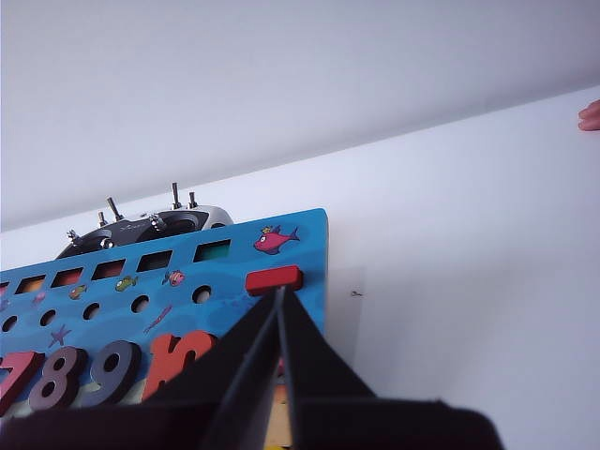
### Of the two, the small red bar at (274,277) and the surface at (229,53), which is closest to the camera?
small red bar at (274,277)

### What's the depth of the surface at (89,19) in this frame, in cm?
51

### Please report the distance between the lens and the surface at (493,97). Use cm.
53

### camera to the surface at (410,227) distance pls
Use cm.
36

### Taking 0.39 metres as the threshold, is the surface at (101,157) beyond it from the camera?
Yes

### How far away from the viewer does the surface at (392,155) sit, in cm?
50

